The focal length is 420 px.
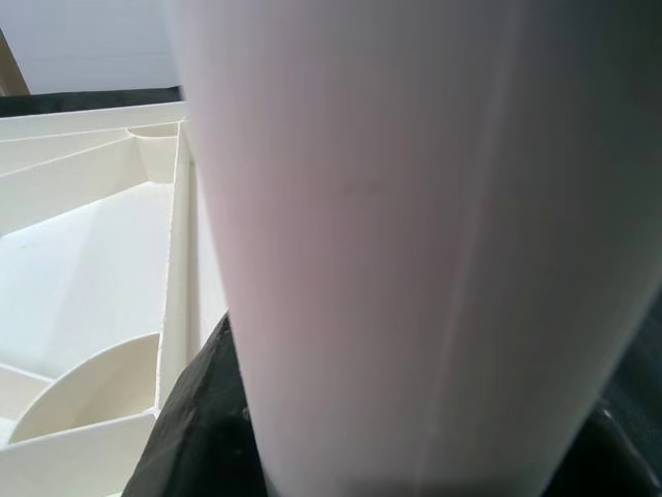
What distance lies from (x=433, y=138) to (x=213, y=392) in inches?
1.86

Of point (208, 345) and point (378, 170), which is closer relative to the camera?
point (378, 170)

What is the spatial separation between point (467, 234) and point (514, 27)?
0.022 meters

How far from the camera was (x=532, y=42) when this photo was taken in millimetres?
41

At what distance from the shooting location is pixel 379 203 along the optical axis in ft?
0.159

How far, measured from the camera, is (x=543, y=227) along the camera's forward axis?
48mm

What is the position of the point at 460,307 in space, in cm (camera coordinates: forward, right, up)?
(5.2, 1.6, -0.8)

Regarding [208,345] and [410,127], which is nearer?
[410,127]

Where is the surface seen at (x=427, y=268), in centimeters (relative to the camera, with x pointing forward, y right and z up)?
(5.1, 1.2, -0.3)

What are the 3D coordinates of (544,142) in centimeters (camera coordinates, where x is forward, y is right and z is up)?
(4.4, 2.3, 1.1)

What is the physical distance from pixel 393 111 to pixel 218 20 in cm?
2.4

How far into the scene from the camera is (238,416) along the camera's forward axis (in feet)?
0.201

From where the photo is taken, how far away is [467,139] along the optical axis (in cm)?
4.4

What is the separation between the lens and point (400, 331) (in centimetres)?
5.5

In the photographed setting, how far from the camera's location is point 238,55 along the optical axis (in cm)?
4.9

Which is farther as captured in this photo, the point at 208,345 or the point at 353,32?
the point at 208,345

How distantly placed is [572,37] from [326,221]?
31 mm

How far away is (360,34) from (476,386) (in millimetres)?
47

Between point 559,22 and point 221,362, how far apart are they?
62mm

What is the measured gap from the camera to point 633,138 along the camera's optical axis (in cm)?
4.5

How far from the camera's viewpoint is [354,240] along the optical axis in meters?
0.051
